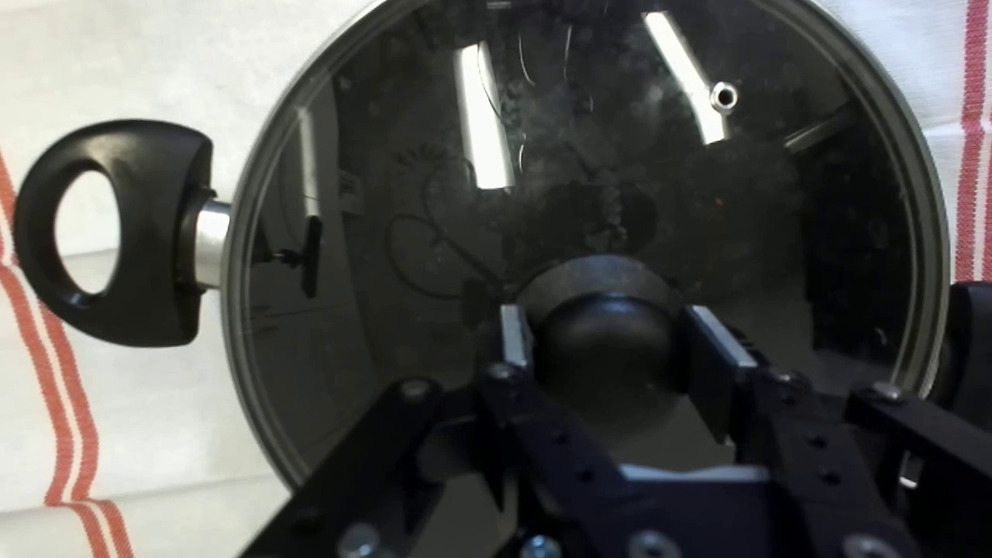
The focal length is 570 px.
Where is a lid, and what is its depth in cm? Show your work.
Pixel: (504, 136)
Edge pixels: (229, 260), (926, 153)
Size in the image = √((926 - 229)² + (260 - 153)²) = 705 px
Actual size ≈ 24.3 cm
Distance from the camera = focal length × actual size / size in the image = 570 × 24.3 / 705 = 19.6 cm
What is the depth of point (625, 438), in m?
0.16
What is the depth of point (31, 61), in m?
0.30
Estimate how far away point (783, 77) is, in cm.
18.5
